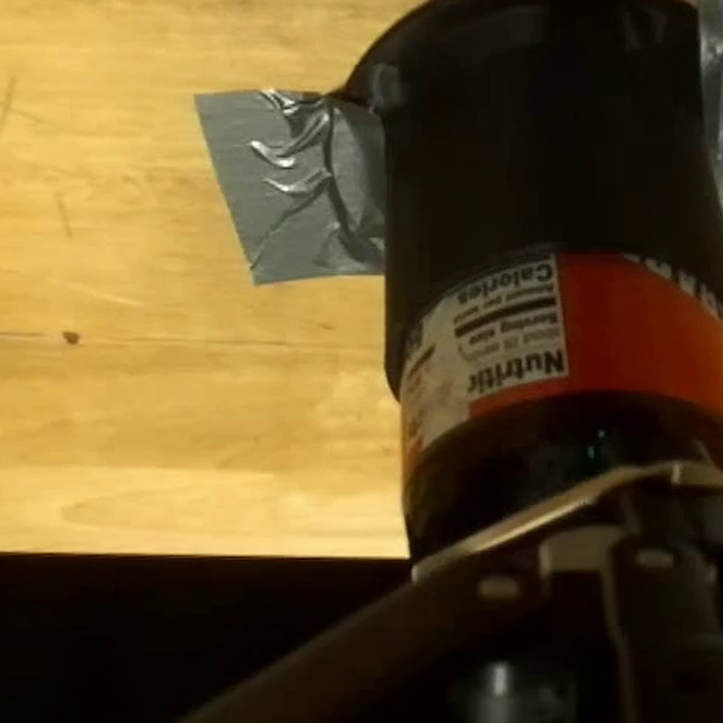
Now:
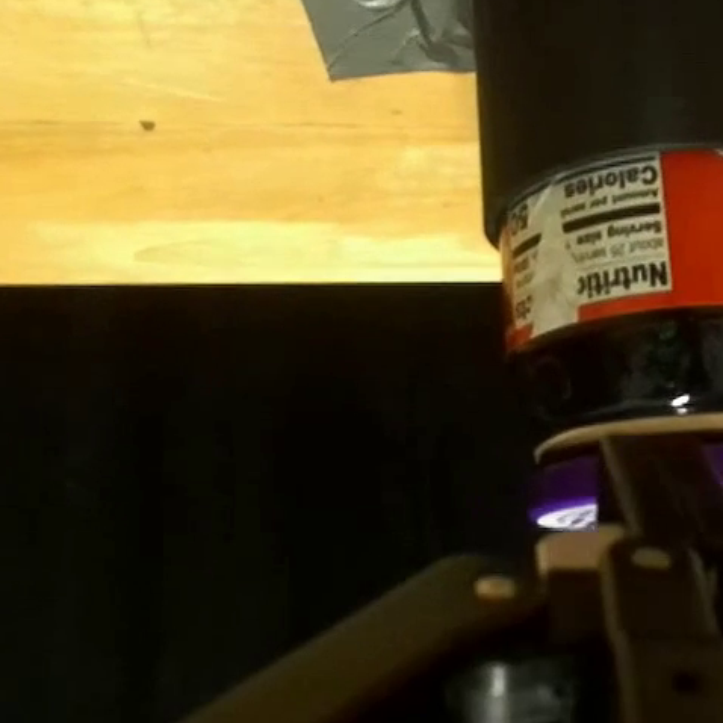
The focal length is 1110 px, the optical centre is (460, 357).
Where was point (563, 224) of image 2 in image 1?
[456, 330]
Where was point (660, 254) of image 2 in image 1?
[556, 343]
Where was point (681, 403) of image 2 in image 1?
hidden
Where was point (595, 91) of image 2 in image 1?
[489, 207]
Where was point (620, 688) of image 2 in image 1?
on the gripper
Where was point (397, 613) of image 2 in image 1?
on the gripper
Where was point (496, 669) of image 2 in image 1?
on the gripper
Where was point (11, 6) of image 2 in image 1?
out of view
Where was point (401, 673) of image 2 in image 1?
on the gripper
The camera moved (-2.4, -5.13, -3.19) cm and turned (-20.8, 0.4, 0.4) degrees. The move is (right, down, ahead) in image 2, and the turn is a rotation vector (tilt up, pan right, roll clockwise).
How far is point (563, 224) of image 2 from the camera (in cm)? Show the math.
In image 1: (456, 330)
Lens distortion: small
Without the rotation = (456, 330) rotated by (20.8, -0.4, -0.4) degrees = (446, -96)
Shift in y = -96 − 224 = -320 px
Pixels from centre = -96 − 357 = -453 px
Depth = (focal length × move down − pixels from centre × move ahead) / shift = (1110 × (-5.13) − (-453) × (-3.19)) / (-320) = (-5694.3 − 1445.07) / (-320) = -7139.37 / (-320) = 22.3 cm
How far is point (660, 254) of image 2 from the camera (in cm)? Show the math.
In image 1: (556, 343)
Lens distortion: small
Without the rotation = (556, 343) rotated by (20.8, -0.4, -0.4) degrees = (553, -81)
Shift in y = -81 − 254 = -335 px
Pixels from centre = -81 − 357 = -438 px
Depth = (focal length × move down − pixels from centre × move ahead) / shift = (1110 × (-5.13) − (-438) × (-3.19)) / (-335) = (-5694.3 − 1397.22) / (-335) = -7091.52 / (-335) = 21.2 cm
